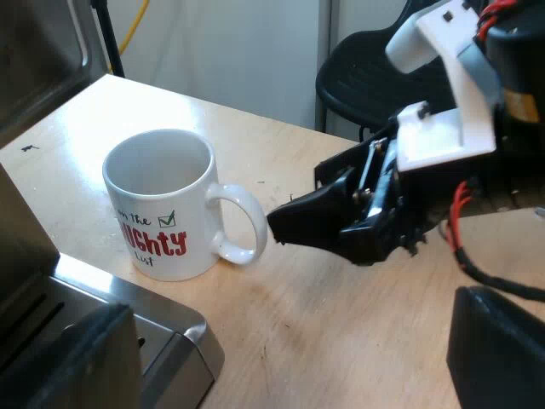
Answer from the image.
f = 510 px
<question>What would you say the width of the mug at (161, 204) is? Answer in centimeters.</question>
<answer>9.0 centimeters.</answer>
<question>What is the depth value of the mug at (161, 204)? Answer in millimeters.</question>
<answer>351 millimeters.</answer>
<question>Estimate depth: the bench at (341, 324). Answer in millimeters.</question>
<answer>385 millimeters.</answer>
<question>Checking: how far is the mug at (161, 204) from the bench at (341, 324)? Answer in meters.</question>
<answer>0.158 meters.</answer>
